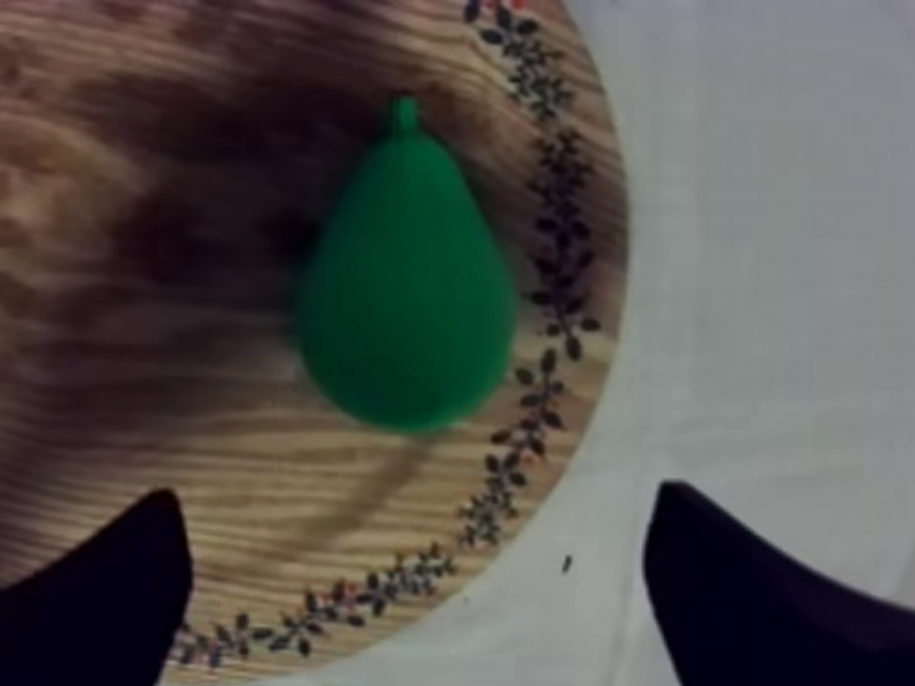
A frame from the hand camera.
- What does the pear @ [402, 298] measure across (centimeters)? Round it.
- 6 cm
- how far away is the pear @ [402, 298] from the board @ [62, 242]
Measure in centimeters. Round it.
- 11 cm
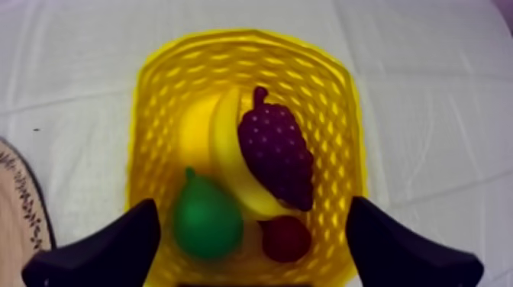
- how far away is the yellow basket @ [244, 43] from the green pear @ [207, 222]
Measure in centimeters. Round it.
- 15 cm
